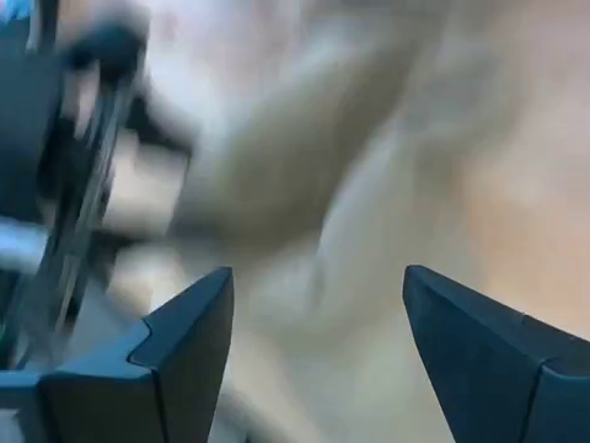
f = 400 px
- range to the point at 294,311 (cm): 26.6
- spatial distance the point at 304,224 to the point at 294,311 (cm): 6.0
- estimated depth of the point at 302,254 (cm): 25.6
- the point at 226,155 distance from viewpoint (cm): 27.8
